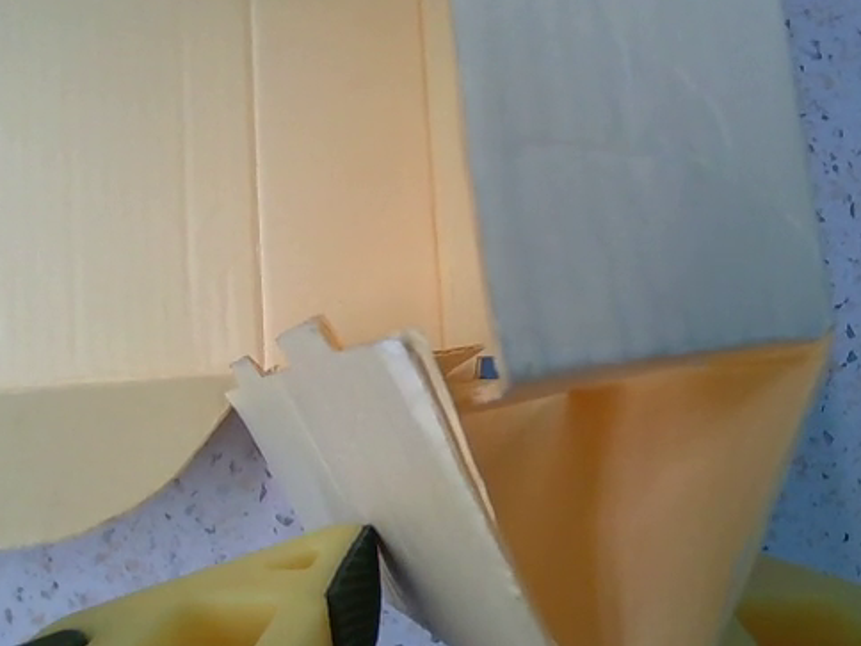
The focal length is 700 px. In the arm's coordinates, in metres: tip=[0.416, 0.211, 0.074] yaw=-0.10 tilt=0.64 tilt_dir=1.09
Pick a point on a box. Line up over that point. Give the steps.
Box: at (630, 134)
Spot straight below the gripper: (500, 559)
Error right in the picture ~ -0.003 m
Error up in the picture ~ 0.042 m
Picture right, in the arm's axes = (cos(yaw), sin(yaw)) = (cos(-0.10), sin(-0.10)) = (0.995, -0.100)
Picture up, in the arm's axes = (-sin(yaw), cos(yaw)) = (0.100, 0.995)
Move = error right * picture right + error up * picture up = -0.003 * (0.995, -0.100) + 0.042 * (0.100, 0.995) = (0.001, 0.042) m
Goal = tip + move = (0.416, 0.211) + (0.001, 0.042) = (0.417, 0.253) m
Length of the move = sqrt(0.001**2 + 0.042**2) = 0.042 m
Lined up before moving (within 0.02 m)? 0.042 >= 0.02, so no
